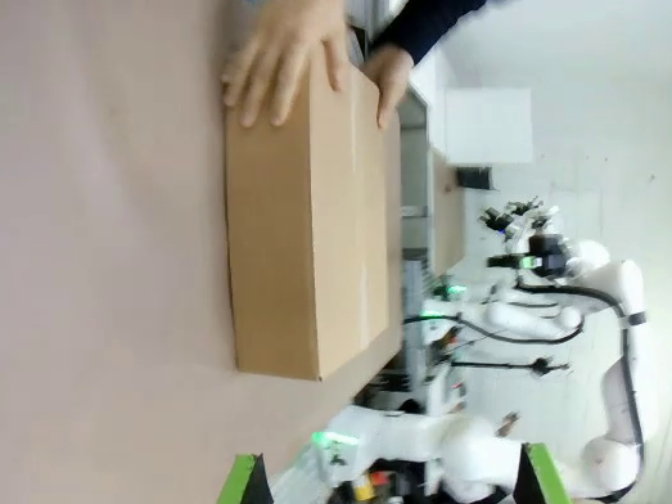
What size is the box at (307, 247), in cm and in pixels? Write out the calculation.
True size ≈ 29.8 cm
Edges: (303, 80), (311, 379)
Apparent size = √((311 - 303)² + (379 - 80)²) = 299 px
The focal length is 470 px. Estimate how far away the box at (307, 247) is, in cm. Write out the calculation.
Distance = focal length × true size / apparent size = 470 × 29.8 / 299 = 46.8 cm
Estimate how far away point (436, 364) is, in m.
2.410
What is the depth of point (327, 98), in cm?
44.6
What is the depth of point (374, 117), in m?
0.582
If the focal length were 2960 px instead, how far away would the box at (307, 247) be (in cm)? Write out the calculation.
Distance = focal length × true size / apparent size = 2960 × 29.8 / 299 = 295.0 cm
